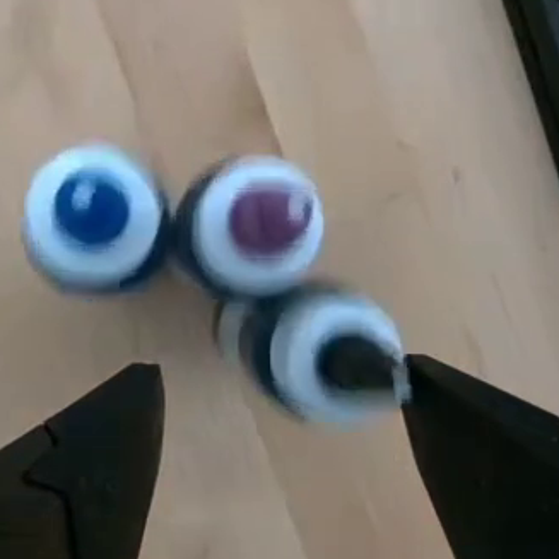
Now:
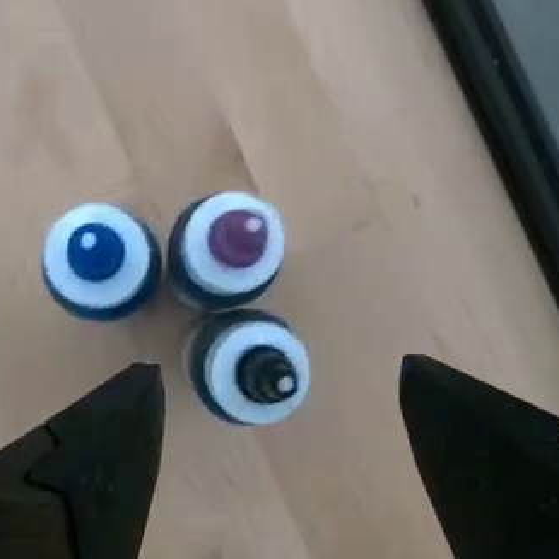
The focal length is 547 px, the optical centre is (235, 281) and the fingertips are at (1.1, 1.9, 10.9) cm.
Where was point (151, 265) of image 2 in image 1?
[158, 237]
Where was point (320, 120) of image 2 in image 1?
[357, 72]
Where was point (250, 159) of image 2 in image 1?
[273, 113]
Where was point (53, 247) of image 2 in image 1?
[37, 200]
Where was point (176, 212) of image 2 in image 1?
[188, 172]
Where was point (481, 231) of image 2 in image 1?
[524, 213]
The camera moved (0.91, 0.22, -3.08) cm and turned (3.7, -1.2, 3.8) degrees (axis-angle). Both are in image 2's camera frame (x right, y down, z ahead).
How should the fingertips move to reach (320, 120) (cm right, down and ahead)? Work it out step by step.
Match in image 1: (357, 72)
Lens distortion: small
With the camera's turn undone = (357, 72) rotated by (-3.7, 1.2, -3.8) degrees = (353, 103)
Parallax in x = 353 − 320 = 33 px
Pixels from centre = 353 − 235 = 118 px
Depth = (focal length × move right − pixels from centre × move ahead) ÷ parallax = (547 × 0.91 − 118 × (-3.08)) ÷ 33 = (497.77 − (-363.44)) ÷ 33 = 861.21 ÷ 33 = 26.1 cm
Right of the camera = (x − centre x) × depth ÷ focal length = (320 − 235) × 26.1 ÷ 547 = 4.1 cm
Down from the camera = (y − centre y) × depth ÷ focal length = (120 − 281) × 26.1 ÷ 547 = -7.7 cm
From the fingertips = (right, down, depth) − fingertips = (4.1, -7.7, 26.1) − (1.1, 1.9, 10.9) = (3.0, -9.6, 15.2) cm
Between the fingers? no
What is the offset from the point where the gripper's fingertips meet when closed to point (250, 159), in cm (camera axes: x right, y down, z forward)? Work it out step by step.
Match in image 1: (273, 113)
Lens distortion: small
With the camera's turn undone = (273, 113) rotated by (-3.7, 1.2, -3.8) degrees = (274, 148)
Parallax in x = 274 − 250 = 24 px
Pixels from centre = 274 − 235 = 39 px
Depth = (focal length × move right − pixels from centre × move ahead) ÷ parallax = (547 × 0.91 − 39 × (-3.08)) ÷ 24 = (497.77 − (-120.12)) ÷ 24 = 617.89 ÷ 24 = 25.7 cm
Right of the camera = (x − centre x) × depth ÷ focal length = (250 − 235) × 25.7 ÷ 547 = 0.7 cm
Down from the camera = (y − centre y) × depth ÷ focal length = (159 − 281) × 25.7 ÷ 547 = -5.7 cm
From the fingertips = (right, down, depth) − fingertips = (0.7, -5.7, 25.7) − (1.1, 1.9, 10.9) = (-0.4, -7.6, 14.8) cm
Between the fingers? no
